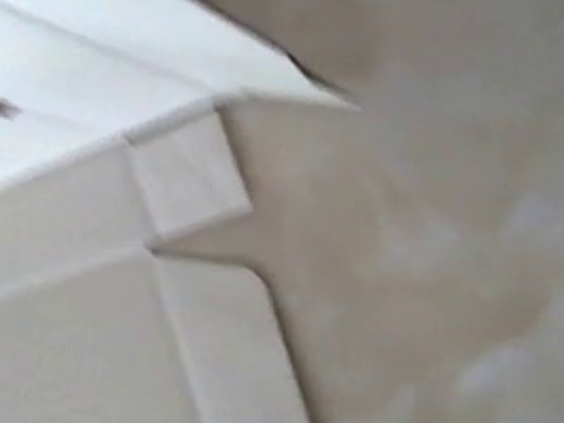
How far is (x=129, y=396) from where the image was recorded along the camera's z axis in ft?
0.71

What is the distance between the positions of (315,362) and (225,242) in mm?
35

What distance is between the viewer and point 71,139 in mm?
202

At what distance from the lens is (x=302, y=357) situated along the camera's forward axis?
0.20 meters

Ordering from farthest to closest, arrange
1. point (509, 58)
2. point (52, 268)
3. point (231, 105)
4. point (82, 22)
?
point (52, 268), point (231, 105), point (509, 58), point (82, 22)

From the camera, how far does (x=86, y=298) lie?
0.715 feet

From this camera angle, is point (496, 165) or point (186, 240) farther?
point (186, 240)

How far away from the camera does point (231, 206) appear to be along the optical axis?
0.659ft

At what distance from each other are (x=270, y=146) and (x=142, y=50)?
4.9 cm

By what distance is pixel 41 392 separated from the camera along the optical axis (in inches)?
8.92

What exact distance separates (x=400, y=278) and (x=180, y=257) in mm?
54

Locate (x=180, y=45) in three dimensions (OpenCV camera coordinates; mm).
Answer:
(-19, -31, 158)

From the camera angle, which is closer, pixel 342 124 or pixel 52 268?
pixel 342 124

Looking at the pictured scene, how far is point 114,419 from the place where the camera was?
219 millimetres

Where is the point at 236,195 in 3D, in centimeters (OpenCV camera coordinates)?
(-1.1, -0.4, 20.0)

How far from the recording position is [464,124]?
0.594 ft

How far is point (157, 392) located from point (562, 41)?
12.5 centimetres

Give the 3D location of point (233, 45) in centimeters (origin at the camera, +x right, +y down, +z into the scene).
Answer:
(-1.0, -3.2, 16.4)

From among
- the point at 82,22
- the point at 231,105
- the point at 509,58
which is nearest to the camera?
the point at 82,22

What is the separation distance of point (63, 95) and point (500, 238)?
0.10 metres

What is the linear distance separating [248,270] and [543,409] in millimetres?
70

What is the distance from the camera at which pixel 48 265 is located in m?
0.22

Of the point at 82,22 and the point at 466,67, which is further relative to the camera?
the point at 466,67
